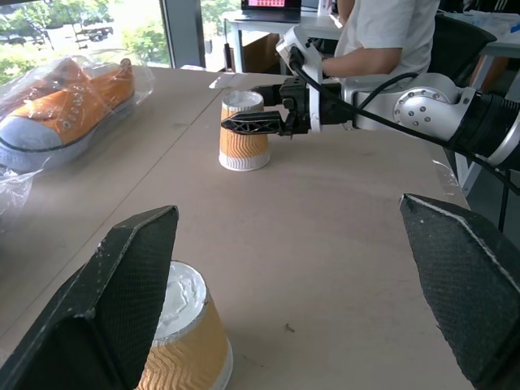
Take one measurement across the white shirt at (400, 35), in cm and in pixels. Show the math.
Physical size: about 24.7 cm
Edges: (345, 26), (431, 40)
Size in pixels = sqrt((431 - 345)^2 + (40 - 26)^2) = 87 px
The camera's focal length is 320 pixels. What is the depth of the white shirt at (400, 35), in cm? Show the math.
Distance from the camera = focal length * physical size / size in pixels = 320 * 24.7 / 87 = 90.9 cm
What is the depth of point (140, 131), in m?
0.500
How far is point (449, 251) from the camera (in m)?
0.076
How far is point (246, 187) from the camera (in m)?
0.400
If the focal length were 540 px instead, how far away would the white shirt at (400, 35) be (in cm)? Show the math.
Distance from the camera = focal length * physical size / size in pixels = 540 * 24.7 / 87 = 153.3 cm
